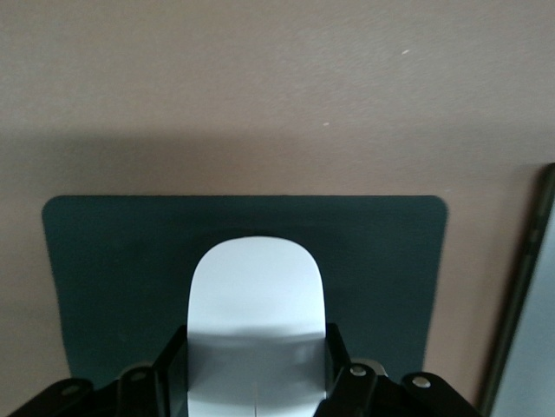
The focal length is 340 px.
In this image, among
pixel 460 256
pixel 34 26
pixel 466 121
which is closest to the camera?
pixel 34 26

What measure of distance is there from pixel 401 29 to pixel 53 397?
0.641 ft

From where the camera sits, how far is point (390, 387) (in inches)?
4.40

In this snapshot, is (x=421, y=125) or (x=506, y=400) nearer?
(x=421, y=125)

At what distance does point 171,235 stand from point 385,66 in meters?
0.134

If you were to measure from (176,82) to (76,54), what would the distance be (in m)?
0.044

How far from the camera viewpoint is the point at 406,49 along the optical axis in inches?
6.19

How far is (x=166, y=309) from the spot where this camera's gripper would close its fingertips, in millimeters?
55

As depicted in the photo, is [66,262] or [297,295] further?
[66,262]

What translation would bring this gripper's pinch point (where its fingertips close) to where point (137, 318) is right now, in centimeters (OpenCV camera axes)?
(-6.8, -0.4, 1.8)

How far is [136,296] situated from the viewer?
179mm

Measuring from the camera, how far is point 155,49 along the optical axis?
0.486 ft

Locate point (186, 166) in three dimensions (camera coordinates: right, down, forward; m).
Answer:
(-0.046, -0.022, 0.163)

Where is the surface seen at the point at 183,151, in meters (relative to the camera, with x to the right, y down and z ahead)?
(-0.046, -0.029, 0.161)

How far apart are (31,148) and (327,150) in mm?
139

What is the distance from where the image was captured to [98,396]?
0.359 feet

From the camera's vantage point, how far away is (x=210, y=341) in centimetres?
14.2

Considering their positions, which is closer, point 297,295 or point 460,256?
point 297,295

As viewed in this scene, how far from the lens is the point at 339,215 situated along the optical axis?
6.96 inches

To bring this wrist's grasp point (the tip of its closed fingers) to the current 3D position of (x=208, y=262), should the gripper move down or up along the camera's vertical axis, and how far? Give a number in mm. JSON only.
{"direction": "up", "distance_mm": 40}

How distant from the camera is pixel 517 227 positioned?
0.616ft

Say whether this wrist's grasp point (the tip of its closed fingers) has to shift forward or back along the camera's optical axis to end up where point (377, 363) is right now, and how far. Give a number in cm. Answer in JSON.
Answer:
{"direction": "forward", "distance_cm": 2.4}

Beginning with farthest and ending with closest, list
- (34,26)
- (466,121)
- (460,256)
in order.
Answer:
1. (460,256)
2. (466,121)
3. (34,26)

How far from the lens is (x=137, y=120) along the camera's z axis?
0.510ft

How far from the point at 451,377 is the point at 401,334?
0.050 metres

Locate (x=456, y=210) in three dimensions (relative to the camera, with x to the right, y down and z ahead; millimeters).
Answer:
(96, -1, 182)

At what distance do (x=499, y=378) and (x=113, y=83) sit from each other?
272 mm
